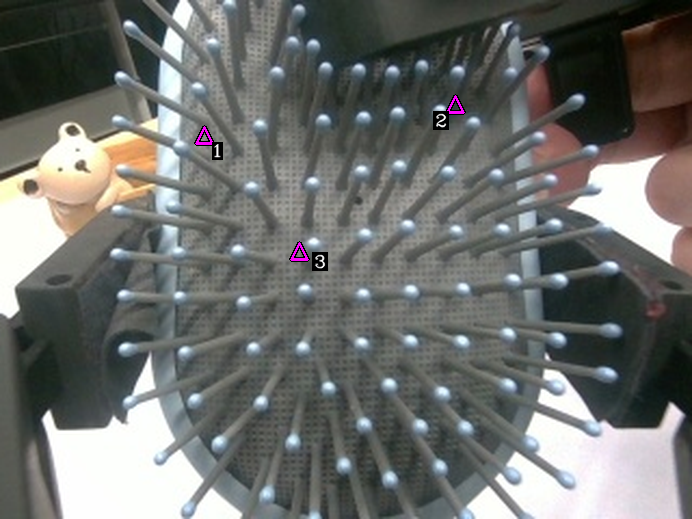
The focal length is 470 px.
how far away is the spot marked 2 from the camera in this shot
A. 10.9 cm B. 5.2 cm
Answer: A
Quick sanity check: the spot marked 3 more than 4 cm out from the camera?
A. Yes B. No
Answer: A
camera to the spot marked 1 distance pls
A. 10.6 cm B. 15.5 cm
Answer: A
